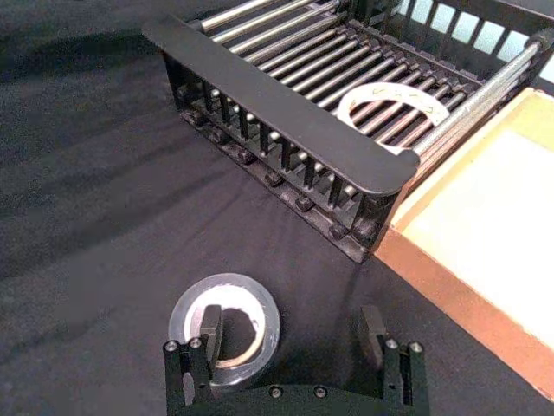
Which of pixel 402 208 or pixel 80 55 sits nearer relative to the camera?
pixel 402 208

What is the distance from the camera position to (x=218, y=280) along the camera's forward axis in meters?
0.192

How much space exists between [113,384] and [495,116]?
31.6 centimetres

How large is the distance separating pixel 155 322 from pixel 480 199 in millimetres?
250

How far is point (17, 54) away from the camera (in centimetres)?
37.6

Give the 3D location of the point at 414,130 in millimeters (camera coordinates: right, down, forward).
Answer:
(114, -70, 288)

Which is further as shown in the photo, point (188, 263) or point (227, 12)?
point (227, 12)

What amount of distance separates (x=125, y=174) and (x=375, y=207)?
0.658ft

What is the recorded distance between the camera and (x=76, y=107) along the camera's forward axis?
325 millimetres

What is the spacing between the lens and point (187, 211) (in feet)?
0.834

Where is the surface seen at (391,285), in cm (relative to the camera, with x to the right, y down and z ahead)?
(7.3, 4.7, 22.1)

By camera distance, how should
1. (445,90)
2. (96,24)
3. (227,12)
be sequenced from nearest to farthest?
(227,12) < (445,90) < (96,24)

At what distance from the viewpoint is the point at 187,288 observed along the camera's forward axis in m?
0.218

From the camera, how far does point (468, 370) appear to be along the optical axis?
0.626 ft

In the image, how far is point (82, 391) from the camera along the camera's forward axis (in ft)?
0.601

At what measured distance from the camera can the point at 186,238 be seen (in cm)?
24.0

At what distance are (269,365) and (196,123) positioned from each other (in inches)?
8.42

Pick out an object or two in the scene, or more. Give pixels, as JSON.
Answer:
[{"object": "silver tape", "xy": [226, 327]}]
